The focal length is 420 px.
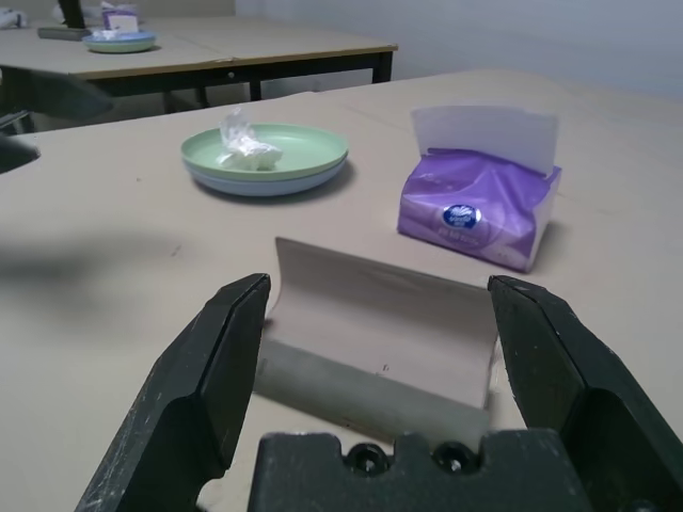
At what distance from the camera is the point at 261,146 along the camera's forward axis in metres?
0.421

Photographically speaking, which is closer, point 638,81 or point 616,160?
point 616,160

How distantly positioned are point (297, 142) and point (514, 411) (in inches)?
16.33

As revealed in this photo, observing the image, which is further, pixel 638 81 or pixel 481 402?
pixel 638 81

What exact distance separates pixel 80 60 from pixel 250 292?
4.184ft

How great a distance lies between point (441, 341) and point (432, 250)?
4.51 inches

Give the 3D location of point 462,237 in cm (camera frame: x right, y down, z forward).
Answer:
(10.0, -1.4, 33.9)

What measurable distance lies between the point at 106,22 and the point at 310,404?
1604 mm

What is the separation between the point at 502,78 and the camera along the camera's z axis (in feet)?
3.337

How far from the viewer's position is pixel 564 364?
8.2 centimetres

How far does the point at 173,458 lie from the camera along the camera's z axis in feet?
0.239

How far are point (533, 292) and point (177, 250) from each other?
307 mm

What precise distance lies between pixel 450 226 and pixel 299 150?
0.832 ft

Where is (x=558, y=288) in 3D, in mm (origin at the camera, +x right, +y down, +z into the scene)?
(169, 26, 320)

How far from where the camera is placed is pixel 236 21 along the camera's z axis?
6.349ft

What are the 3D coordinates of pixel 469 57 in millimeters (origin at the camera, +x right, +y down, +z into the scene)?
(513, -780, 1642)

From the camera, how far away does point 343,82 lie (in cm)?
181.6

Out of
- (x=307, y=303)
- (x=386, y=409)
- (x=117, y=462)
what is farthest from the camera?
(x=307, y=303)

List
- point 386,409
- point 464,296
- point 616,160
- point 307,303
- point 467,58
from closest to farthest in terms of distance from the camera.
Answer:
1. point 386,409
2. point 464,296
3. point 307,303
4. point 616,160
5. point 467,58

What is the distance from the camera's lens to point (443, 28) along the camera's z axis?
1.694 m

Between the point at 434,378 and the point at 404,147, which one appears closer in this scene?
the point at 434,378

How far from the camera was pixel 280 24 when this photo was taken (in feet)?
6.194

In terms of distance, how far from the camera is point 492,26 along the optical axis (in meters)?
1.523
